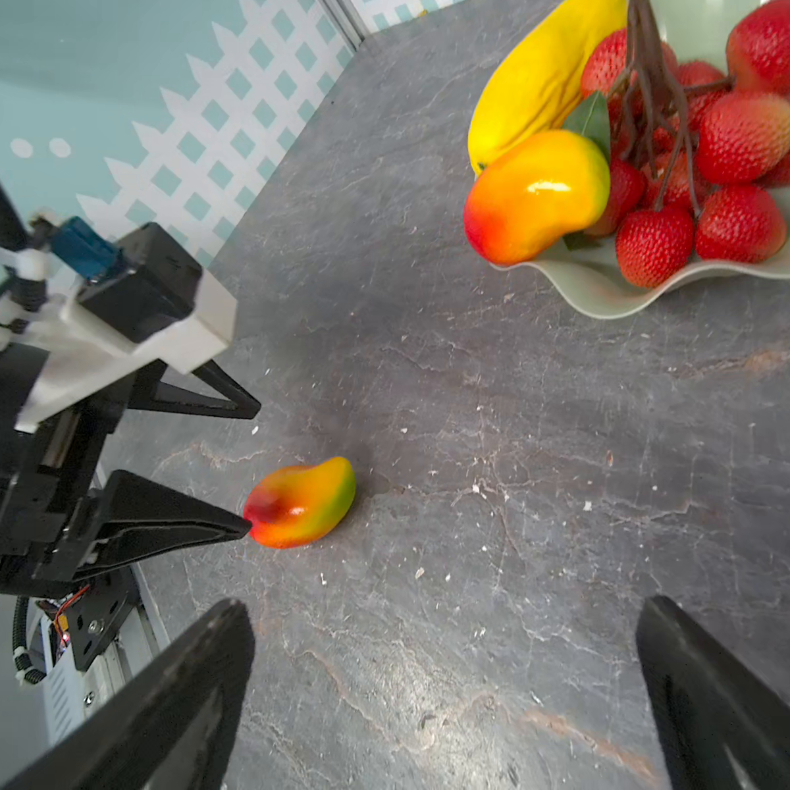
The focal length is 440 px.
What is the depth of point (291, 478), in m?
0.289
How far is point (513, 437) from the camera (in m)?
0.264
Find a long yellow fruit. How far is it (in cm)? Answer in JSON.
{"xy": [531, 94], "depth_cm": 24.5}
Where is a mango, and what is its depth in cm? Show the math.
Position in the image: (540, 195)
Edge pixels: (466, 233), (603, 157)
Span in pixels = √((603 - 466)² + (233 - 157)²) = 157 px
True span ≈ 7.3 cm
Distance = focal length × true span / span in pixels = 440 × 7.3 / 157 = 20.5 cm
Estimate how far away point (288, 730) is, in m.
0.255
